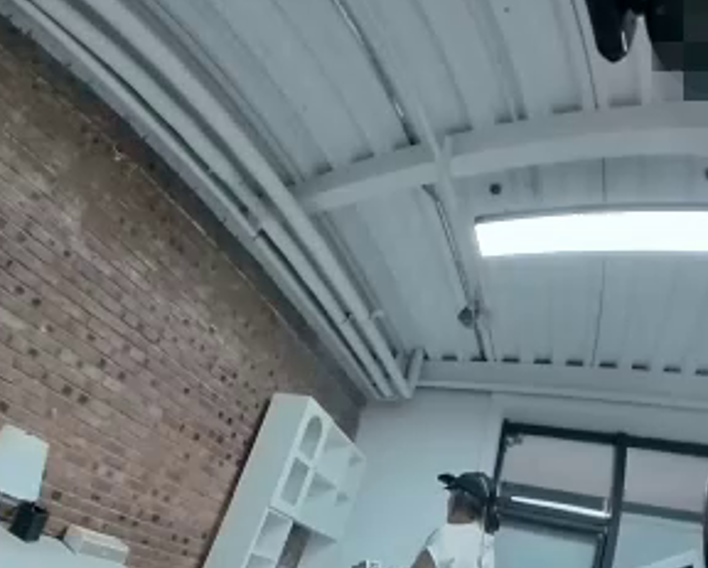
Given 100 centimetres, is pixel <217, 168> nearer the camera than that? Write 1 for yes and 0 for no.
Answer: 0
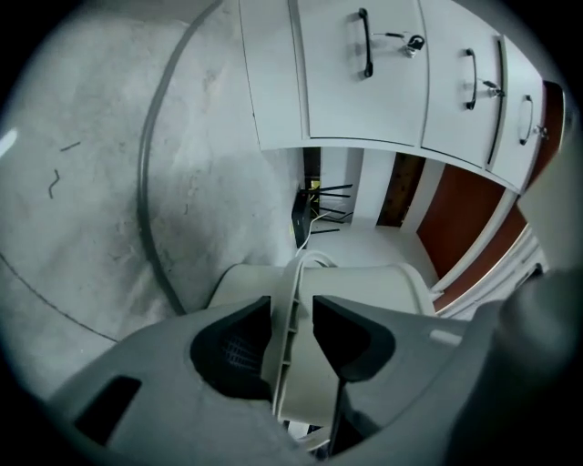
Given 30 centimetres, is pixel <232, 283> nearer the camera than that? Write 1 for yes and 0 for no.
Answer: 1
